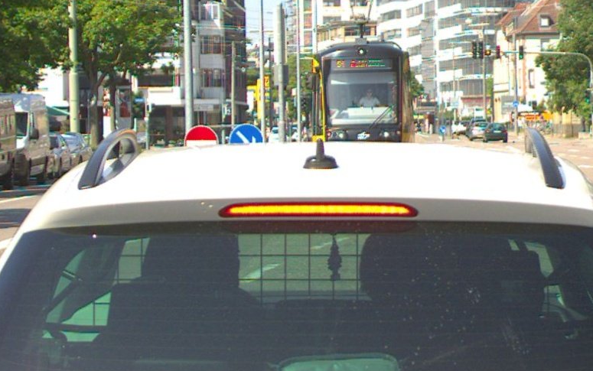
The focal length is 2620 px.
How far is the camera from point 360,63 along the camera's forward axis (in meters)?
67.5

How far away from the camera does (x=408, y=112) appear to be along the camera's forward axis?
67.3 meters

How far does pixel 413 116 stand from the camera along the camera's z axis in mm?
66453

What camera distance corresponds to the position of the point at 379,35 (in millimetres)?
68481
